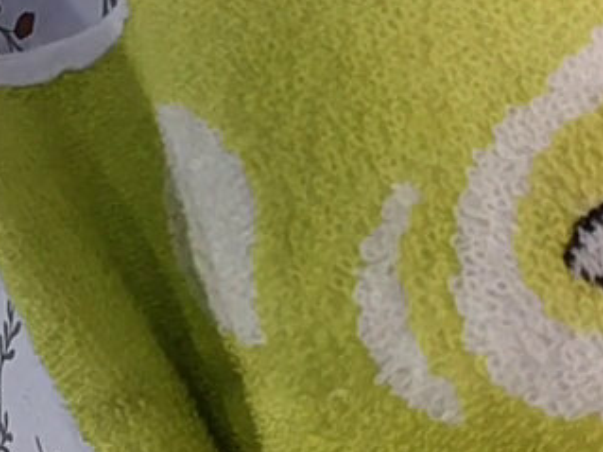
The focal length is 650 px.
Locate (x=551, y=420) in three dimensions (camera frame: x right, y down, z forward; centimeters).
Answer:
(2.6, 2.0, 6.2)

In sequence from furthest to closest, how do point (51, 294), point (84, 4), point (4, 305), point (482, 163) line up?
1. point (4, 305)
2. point (84, 4)
3. point (51, 294)
4. point (482, 163)

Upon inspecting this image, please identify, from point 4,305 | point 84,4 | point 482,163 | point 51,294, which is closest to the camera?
point 482,163

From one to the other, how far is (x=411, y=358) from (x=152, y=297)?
0.144ft

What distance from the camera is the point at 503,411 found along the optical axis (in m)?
0.065

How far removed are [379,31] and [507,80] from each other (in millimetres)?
17

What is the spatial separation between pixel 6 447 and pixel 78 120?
0.356 feet

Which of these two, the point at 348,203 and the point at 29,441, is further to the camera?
the point at 29,441

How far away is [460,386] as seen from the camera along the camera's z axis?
0.220 ft

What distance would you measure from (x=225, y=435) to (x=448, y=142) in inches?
2.05

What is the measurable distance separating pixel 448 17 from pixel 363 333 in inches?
1.44

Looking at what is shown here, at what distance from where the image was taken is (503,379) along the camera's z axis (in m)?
0.064

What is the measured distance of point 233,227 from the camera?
83 millimetres

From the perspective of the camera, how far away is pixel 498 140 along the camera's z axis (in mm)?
64

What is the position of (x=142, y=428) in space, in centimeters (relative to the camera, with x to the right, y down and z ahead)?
(-2.1, 2.8, 8.3)

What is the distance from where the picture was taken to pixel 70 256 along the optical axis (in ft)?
0.304

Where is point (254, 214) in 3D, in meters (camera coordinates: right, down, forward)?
(-0.006, -0.001, 0.081)

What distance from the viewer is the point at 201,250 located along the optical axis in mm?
89

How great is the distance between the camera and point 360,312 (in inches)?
2.91

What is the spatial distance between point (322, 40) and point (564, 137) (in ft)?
0.103

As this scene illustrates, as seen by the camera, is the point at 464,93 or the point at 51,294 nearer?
the point at 464,93

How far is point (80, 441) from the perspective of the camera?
0.135 m

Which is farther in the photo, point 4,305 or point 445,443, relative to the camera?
point 4,305
